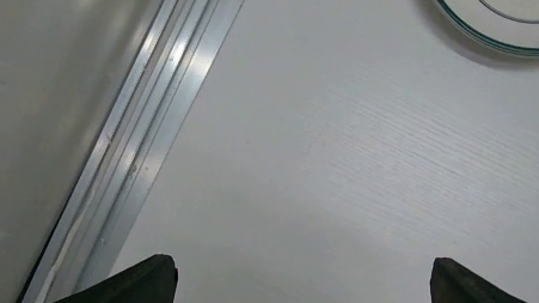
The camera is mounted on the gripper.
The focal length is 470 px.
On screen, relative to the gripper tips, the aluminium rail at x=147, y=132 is higher.
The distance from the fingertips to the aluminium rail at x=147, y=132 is 27.3 cm.
